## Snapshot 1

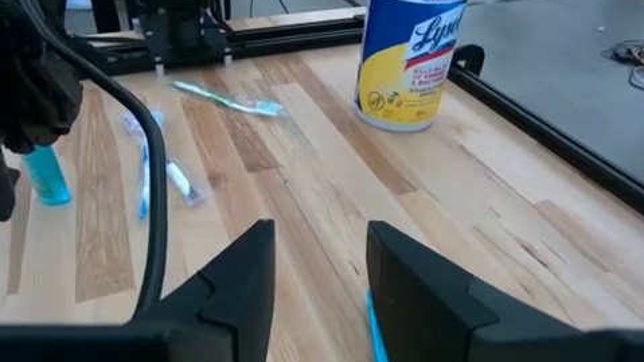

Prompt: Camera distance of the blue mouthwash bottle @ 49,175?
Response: It's about 392 millimetres away.

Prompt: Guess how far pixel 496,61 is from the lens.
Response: Approximately 3055 millimetres.

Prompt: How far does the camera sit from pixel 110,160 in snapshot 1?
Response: It's roughly 472 millimetres from the lens.

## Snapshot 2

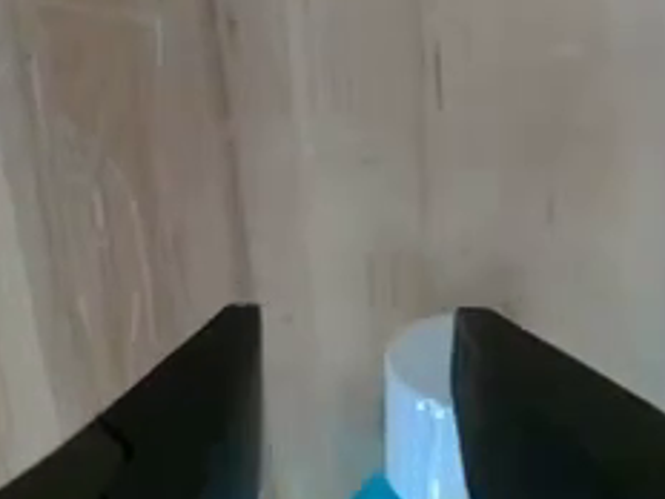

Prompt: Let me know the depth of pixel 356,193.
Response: Pixel 356,193 sits about 133 millimetres away.

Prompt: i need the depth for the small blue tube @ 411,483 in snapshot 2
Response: The small blue tube @ 411,483 in snapshot 2 sits about 139 millimetres away.

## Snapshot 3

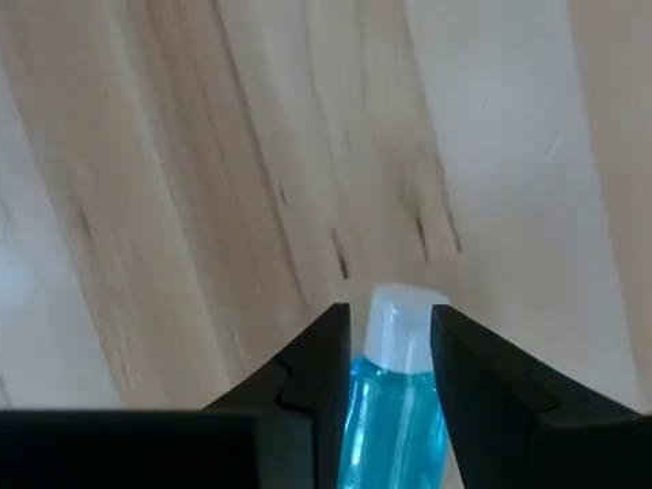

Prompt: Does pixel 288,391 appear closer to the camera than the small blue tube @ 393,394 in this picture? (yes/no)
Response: yes

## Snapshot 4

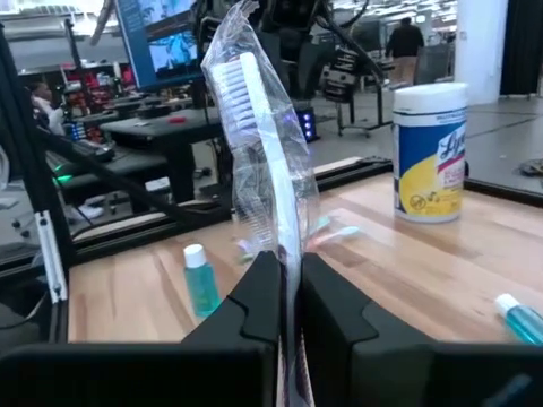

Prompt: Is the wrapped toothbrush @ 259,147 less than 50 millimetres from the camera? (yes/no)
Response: no

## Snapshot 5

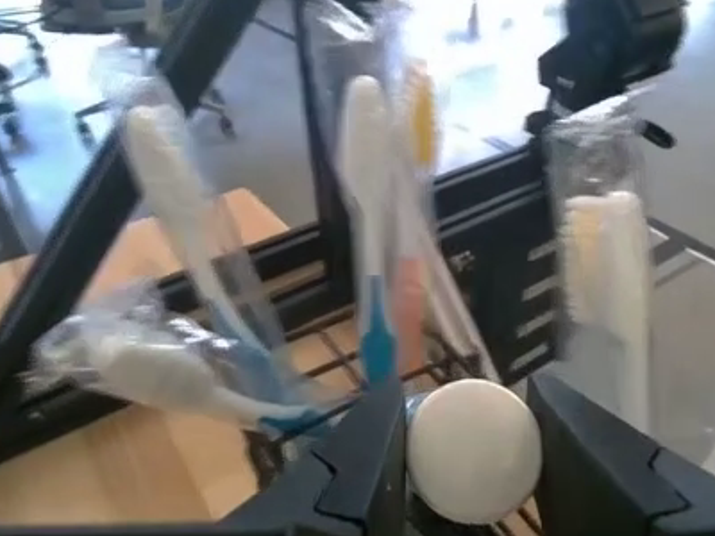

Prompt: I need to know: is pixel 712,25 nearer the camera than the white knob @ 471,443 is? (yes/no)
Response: no

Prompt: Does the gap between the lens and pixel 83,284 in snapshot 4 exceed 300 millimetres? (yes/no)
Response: yes

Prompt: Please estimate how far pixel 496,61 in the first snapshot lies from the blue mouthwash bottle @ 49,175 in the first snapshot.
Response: Looks like 3135 millimetres.

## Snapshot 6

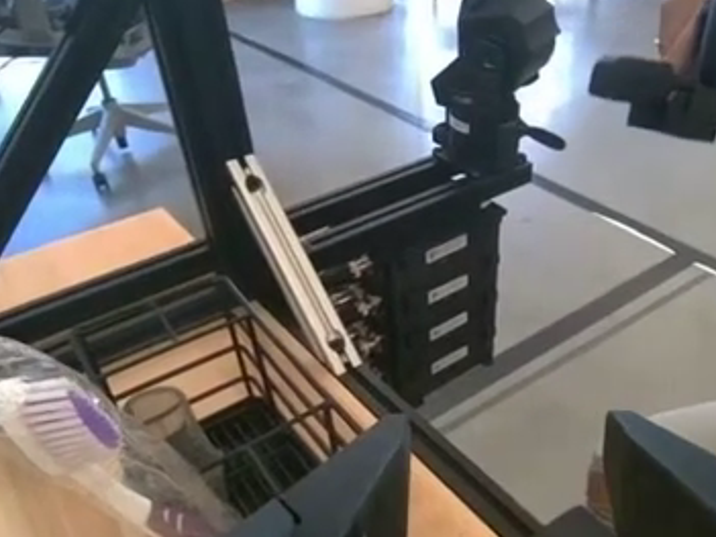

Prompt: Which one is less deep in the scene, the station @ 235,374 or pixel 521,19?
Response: The station @ 235,374.

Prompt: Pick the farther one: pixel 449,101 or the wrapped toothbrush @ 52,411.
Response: Pixel 449,101 lies farther out.

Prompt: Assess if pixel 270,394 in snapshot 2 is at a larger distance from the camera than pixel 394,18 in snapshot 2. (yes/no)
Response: yes

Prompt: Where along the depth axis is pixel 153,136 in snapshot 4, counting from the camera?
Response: That's 1076 millimetres.

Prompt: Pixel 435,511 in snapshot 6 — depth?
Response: That's 322 millimetres.

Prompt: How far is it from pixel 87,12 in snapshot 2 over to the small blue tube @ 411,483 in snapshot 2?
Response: Approximately 81 millimetres.

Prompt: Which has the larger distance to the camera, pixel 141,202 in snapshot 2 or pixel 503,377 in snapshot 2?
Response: Pixel 141,202 in snapshot 2, it's more distant.

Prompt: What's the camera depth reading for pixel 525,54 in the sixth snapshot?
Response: 511 millimetres from the camera.

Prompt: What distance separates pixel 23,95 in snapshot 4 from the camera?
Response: Approximately 528 millimetres.

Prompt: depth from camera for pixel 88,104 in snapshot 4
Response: I'd say 4472 millimetres.

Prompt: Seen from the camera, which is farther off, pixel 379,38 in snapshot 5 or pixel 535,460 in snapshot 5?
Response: My answer is pixel 379,38 in snapshot 5.

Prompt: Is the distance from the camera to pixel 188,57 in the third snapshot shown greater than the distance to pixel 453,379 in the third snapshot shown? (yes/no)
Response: yes

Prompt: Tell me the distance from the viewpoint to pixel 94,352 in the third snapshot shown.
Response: I'd say 164 millimetres.

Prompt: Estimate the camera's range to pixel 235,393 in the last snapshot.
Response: Its depth is about 411 millimetres.

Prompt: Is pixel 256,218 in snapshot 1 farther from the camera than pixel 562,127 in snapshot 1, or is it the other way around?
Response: The more distant is pixel 562,127 in snapshot 1.

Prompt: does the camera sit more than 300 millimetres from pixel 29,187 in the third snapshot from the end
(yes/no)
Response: yes

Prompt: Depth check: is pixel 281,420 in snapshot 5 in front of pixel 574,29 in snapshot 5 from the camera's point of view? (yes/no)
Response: yes

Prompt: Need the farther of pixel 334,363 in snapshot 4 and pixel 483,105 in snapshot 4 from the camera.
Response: Pixel 483,105 in snapshot 4, it's more distant.

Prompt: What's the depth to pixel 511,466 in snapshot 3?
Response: The depth is 62 millimetres.

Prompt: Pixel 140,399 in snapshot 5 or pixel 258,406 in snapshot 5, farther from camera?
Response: Pixel 258,406 in snapshot 5 is further.

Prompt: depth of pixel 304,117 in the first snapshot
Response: Approximately 574 millimetres.

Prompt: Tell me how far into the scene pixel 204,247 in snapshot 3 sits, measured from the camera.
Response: Roughly 151 millimetres from the viewpoint.

